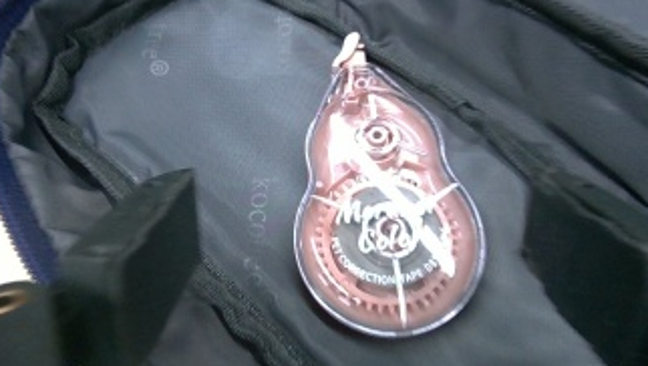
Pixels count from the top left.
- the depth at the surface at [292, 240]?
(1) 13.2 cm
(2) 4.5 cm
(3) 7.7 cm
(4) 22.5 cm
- 1
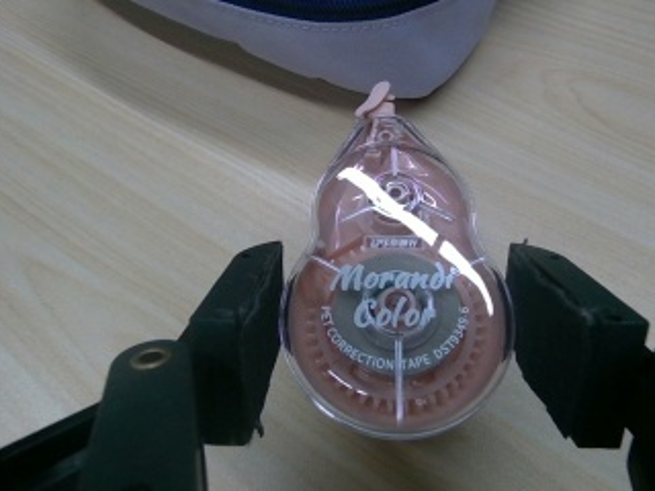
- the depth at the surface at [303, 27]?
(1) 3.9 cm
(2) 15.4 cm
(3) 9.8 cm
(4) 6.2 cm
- 2
